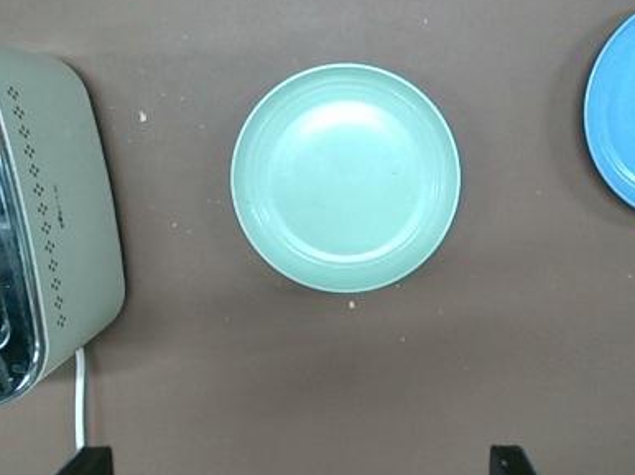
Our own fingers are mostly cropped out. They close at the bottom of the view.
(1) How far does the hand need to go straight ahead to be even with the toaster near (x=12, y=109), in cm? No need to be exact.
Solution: 26 centimetres
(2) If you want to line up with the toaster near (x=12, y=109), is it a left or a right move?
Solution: left
